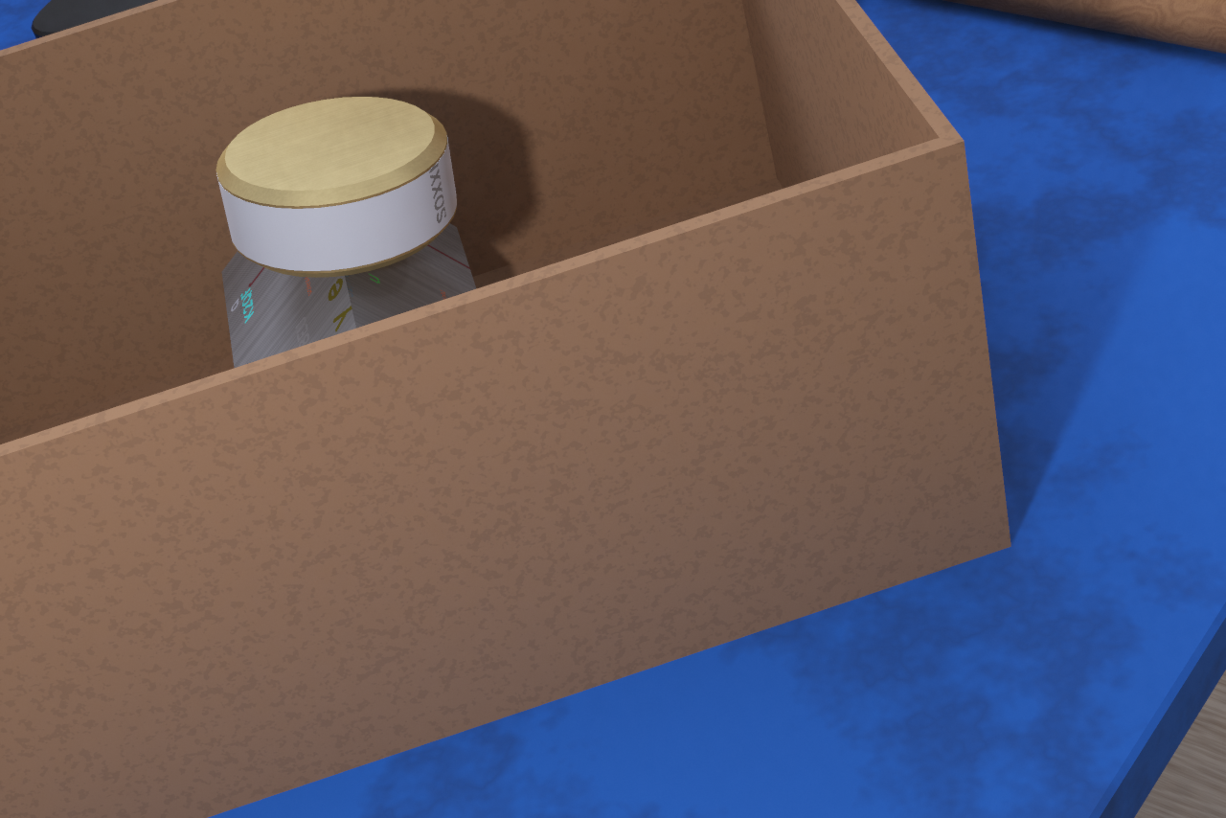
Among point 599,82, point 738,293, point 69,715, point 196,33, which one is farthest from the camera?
point 599,82

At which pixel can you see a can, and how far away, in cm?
[337,186], 65.1 cm

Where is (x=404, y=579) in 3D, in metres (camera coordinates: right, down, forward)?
(-0.066, 0.054, 0.593)

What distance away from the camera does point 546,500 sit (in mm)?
587

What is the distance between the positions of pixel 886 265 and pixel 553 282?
103 mm

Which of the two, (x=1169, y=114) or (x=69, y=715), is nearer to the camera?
(x=69, y=715)

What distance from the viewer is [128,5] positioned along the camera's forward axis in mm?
1112

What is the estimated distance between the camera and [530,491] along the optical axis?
0.583 meters

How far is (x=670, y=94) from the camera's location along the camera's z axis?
2.639 ft

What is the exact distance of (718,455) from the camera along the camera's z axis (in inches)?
23.32

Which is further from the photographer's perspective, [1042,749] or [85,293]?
[85,293]

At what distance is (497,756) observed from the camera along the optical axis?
2.066ft

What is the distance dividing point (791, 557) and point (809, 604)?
2.5 cm

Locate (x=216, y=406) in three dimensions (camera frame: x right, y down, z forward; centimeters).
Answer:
(-11.4, -0.1, 53.6)

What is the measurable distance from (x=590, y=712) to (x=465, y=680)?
44 millimetres

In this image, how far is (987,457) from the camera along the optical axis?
62.1cm

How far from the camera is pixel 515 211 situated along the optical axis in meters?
0.822

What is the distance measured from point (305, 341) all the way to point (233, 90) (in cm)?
13.3
